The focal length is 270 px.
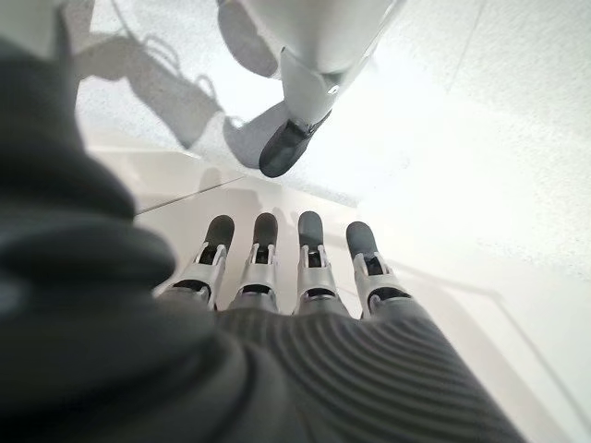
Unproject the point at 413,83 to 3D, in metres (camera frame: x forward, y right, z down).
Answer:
(0.485, 0.250, -0.249)

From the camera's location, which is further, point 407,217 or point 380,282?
point 407,217

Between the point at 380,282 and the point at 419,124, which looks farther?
the point at 419,124

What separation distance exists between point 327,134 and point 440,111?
19.9 centimetres

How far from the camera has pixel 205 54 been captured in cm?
50.1

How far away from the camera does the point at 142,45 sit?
20.26 inches

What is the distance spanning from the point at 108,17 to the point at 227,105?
28.1 cm

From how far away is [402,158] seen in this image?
1.679 ft

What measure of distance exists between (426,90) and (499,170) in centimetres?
19.5

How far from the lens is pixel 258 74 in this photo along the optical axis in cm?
49.8

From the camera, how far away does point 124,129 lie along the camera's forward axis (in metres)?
0.538

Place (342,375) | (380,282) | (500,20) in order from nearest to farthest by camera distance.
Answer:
(342,375), (380,282), (500,20)

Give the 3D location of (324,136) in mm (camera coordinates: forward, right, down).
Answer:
(522, 101, -167)

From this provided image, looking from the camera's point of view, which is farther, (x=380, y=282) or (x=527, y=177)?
(x=527, y=177)

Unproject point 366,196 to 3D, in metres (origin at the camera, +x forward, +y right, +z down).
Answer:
(0.534, 0.184, -0.055)

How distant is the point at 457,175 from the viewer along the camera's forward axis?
1.655 feet

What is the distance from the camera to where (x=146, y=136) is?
0.537 metres

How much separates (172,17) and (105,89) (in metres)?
0.185

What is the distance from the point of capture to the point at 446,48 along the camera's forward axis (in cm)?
46.8

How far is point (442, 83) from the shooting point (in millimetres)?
479

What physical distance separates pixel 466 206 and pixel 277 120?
0.387 m

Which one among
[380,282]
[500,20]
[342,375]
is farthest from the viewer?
[500,20]

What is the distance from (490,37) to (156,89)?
1.952 feet
